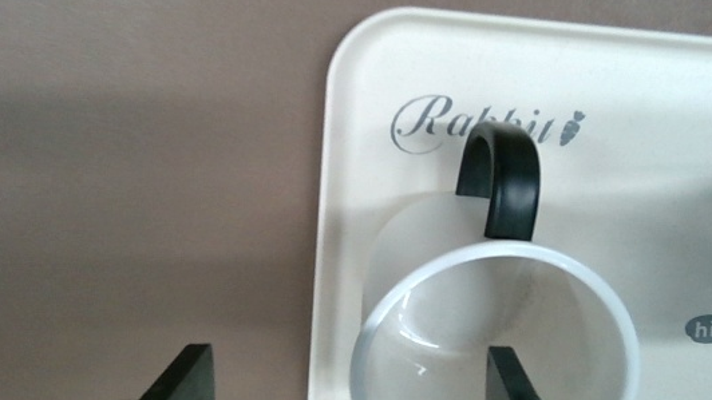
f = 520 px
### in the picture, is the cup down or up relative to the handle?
down

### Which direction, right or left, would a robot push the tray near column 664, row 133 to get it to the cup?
left

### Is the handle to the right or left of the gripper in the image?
right

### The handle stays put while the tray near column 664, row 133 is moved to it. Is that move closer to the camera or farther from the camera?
closer

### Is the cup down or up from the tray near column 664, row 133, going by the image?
down

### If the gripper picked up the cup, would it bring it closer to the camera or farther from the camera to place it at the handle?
closer

